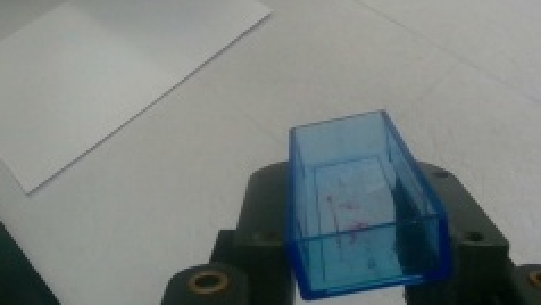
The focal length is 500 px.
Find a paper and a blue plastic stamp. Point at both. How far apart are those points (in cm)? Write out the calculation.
Paper: at (48, 92), depth ≈ 24.8 cm
Blue plastic stamp: at (367, 237), depth ≈ 7.6 cm
Difference across the image ≈ 14.7 cm
Depth difference = 24.8 - 7.6 = 17.2 cm
Distance = √(difference across the image² + depth difference²) = √(14.7² + 17.2²) = 22.6 cm
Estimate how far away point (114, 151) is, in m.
0.23
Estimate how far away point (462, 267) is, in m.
0.07
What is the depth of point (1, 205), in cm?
21.4
